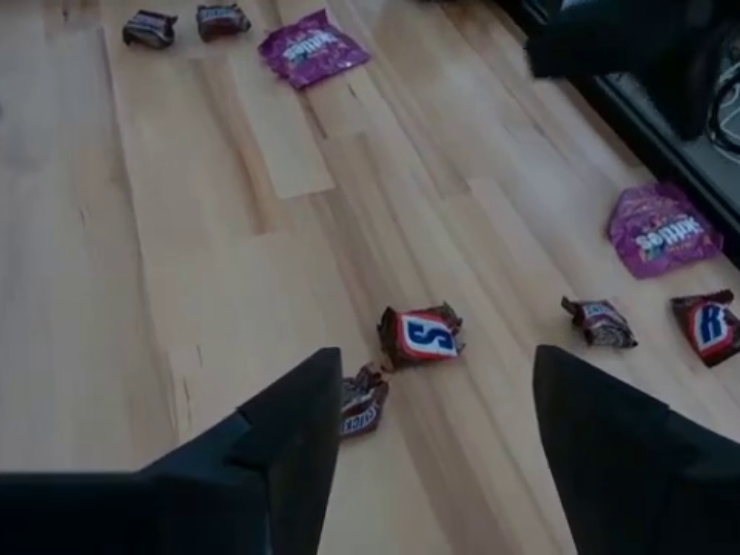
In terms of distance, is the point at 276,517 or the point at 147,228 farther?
the point at 147,228

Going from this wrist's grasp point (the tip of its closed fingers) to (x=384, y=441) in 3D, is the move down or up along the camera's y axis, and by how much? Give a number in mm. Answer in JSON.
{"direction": "down", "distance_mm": 67}

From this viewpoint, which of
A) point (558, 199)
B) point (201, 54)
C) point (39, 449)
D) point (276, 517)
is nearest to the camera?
point (276, 517)

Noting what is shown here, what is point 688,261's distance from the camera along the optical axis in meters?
0.343

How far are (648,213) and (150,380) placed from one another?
35.0 centimetres

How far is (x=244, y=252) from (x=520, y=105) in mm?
274

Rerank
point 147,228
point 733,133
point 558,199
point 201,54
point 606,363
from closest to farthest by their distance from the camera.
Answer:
point 606,363
point 147,228
point 558,199
point 201,54
point 733,133

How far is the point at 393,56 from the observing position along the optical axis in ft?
1.500

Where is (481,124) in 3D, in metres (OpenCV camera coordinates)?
(0.093, -0.127, 0.415)

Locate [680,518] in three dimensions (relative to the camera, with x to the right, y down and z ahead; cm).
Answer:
(3.6, 2.8, 5.7)

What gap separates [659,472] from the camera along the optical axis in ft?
0.199

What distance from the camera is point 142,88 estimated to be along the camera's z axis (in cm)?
40.2

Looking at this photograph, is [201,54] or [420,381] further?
[201,54]

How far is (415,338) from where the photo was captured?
28.0cm

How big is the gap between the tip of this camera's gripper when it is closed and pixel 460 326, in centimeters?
18.9

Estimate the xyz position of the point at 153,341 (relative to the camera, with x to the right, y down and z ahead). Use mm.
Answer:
(-121, 36, 282)

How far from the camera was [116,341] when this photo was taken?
0.919 feet

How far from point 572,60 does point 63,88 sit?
14.67 inches

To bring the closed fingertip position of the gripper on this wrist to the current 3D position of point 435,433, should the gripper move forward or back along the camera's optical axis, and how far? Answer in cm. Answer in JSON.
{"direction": "forward", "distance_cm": 15.8}

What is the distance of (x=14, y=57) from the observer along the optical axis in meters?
0.408

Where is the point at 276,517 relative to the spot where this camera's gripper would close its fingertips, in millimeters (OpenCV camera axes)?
(-25, 12, -44)

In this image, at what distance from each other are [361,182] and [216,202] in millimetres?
102

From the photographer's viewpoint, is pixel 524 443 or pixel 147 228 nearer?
pixel 524 443

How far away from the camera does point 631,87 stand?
17.12 inches

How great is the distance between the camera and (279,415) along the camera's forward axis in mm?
74

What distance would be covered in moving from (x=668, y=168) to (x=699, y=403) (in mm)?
190
